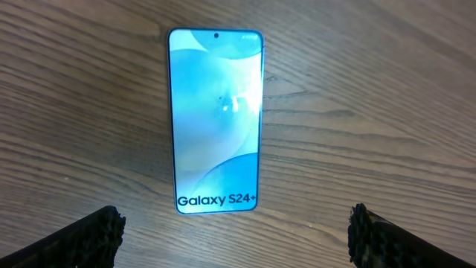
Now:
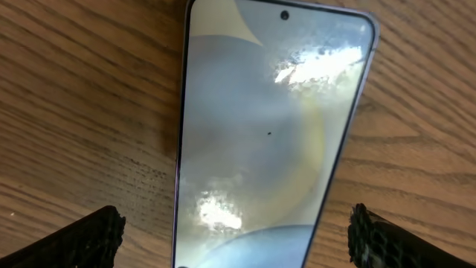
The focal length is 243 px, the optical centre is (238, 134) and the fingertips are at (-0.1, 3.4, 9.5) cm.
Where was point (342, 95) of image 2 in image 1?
[254, 73]
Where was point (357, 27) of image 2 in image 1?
[252, 37]
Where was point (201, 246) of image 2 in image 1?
[192, 180]
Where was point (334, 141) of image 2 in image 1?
[256, 100]
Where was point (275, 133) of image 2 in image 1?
[223, 99]
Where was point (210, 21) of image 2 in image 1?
[179, 42]
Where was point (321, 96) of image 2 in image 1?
[243, 75]
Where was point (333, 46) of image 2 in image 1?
[243, 47]
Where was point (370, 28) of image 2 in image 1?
[259, 36]
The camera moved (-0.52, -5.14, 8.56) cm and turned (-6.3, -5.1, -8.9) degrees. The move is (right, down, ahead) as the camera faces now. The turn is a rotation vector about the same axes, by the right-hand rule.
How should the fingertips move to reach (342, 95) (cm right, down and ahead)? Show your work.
In image 1: (254, 73)
Lens distortion: small
With the camera's turn undone = (254, 73) rotated by (6.3, 5.1, 8.9) degrees = (289, 48)
Disparity in x = 289 − 342 = -53 px
Pixels from centre = 289 − 238 = 51 px
Depth = (focal length × move right − pixels from centre × move ahead) ÷ disparity = (243 × (-0.52) − 51 × 8.56) ÷ (-53) = (-126.36 − 436.56) ÷ (-53) = -562.92 ÷ (-53) = 10.6 cm
Right of the camera = (x − centre x) × depth ÷ focal length = (342 − 238) × 10.6 ÷ 243 = 4.5 cm
Down from the camera = (y − centre y) × depth ÷ focal length = (95 − 134) × 10.6 ÷ 243 = -1.7 cm
Offset = (right, down, depth) − fingertips = (4.5, -1.7, 10.6) − (-0.1, 3.4, 9.5) = (4.6, -5.1, 1.1) cm
Would the fingertips close on that exact spot? no
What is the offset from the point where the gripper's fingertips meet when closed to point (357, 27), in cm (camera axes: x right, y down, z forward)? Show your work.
In image 1: (252, 37)
Lens distortion: small
With the camera's turn undone = (252, 37) rotated by (6.3, 5.1, 8.9) degrees = (293, 8)
Disparity in x = 293 − 357 = -64 px
Pixels from centre = 293 − 238 = 55 px
Depth = (focal length × move right − pixels from centre × move ahead) ÷ disparity = (243 × (-0.52) − 55 × 8.56) ÷ (-64) = (-126.36 − 470.8) ÷ (-64) = -597.16 ÷ (-64) = 9.3 cm
Right of the camera = (x − centre x) × depth ÷ focal length = (357 − 238) × 9.3 ÷ 243 = 4.6 cm
Down from the camera = (y − centre y) × depth ÷ focal length = (27 − 134) × 9.3 ÷ 243 = -4.1 cm
Offset = (right, down, depth) − fingertips = (4.6, -4.1, 9.3) − (-0.1, 3.4, 9.5) = (4.7, -7.5, -0.2) cm
Would the fingertips close on that exact spot? no
